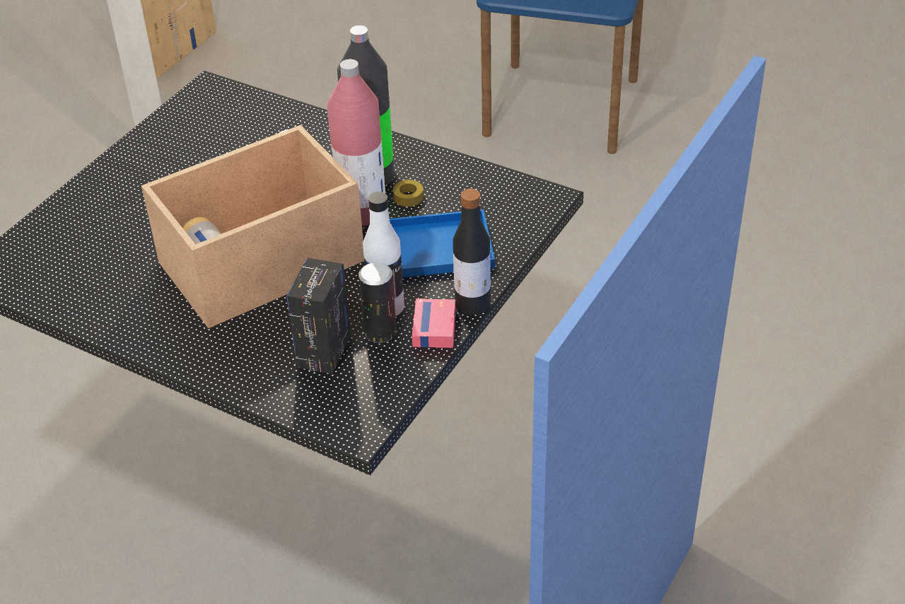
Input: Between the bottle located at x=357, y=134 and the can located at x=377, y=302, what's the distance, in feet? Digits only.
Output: 1.1
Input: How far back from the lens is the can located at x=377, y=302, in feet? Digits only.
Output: 7.1
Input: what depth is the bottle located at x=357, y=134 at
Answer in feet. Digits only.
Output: 7.6
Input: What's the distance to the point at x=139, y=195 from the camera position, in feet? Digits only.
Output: 8.3
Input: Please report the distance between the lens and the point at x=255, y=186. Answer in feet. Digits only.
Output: 7.9
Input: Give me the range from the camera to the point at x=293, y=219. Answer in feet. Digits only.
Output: 7.3
